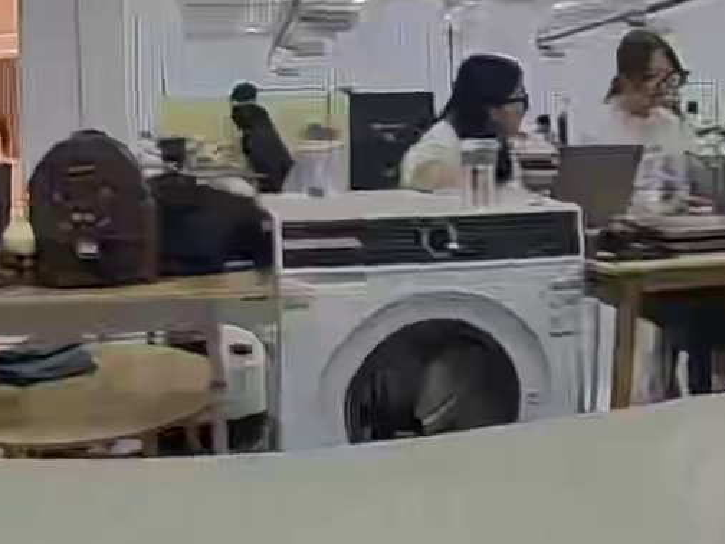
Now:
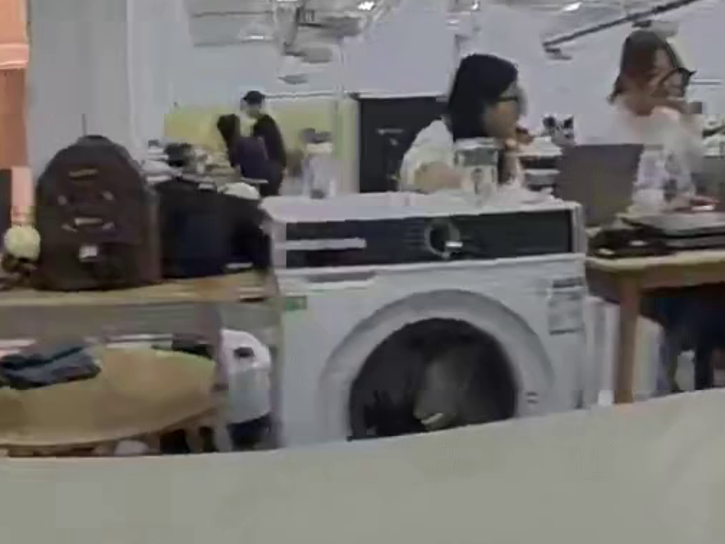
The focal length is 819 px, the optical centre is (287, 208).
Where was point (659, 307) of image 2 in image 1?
[658, 309]
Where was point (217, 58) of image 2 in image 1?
[210, 50]
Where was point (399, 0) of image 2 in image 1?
out of view
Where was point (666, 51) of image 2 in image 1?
[664, 51]
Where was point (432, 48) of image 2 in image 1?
[425, 43]
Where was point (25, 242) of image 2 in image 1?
[21, 238]
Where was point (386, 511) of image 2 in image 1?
[392, 517]
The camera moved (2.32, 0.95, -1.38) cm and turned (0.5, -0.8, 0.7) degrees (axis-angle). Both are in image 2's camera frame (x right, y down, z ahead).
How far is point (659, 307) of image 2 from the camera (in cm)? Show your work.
Same point in image 1: (658, 309)
Lens distortion: too large to triangulate
Estimated depth ≈ 240.1 cm
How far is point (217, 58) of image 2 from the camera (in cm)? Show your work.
Same point in image 1: (210, 50)
Lens distortion: small
With the camera's turn undone = (210, 50) rotated by (-0.5, 0.8, -0.7) degrees = (220, 58)
Disparity in x = 220 - 217 = 3 px, too small to triangulate
Estimated depth ≈ 833.6 cm
